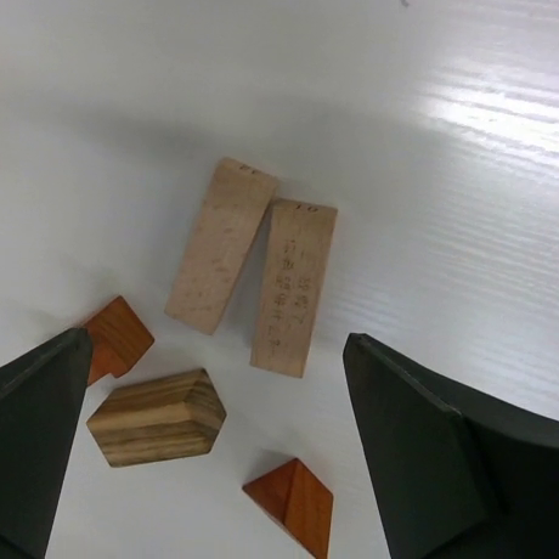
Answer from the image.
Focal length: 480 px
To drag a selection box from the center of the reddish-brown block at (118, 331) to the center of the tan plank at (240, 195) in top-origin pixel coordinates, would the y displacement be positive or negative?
Negative.
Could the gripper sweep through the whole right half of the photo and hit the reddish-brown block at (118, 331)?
No.
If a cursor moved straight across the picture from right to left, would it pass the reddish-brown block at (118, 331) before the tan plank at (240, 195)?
No.
